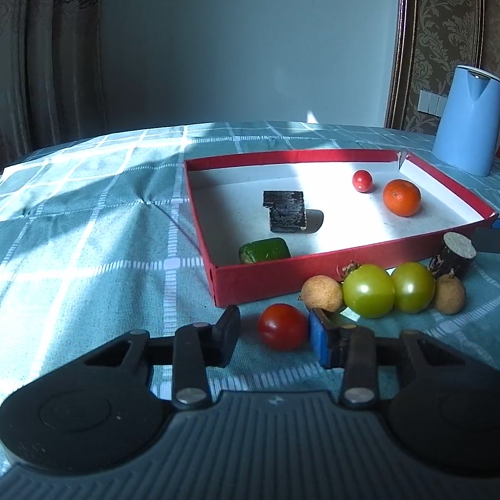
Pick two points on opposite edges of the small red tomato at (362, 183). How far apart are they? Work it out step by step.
True span ≈ 2.9 cm
Edges: (359, 169), (365, 193)
Span in pixels = sqrt((365 - 359)^2 + (193 - 169)^2) = 25 px
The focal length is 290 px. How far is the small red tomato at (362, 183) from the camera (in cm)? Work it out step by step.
Depth = focal length * true span / span in pixels = 290 * 2.9 / 25 = 33.6 cm
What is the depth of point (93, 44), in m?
0.803
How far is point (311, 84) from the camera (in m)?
1.001
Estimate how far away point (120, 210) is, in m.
0.261
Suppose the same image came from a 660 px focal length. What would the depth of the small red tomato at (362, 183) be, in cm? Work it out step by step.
Depth = focal length * true span / span in pixels = 660 * 2.9 / 25 = 76.6 cm
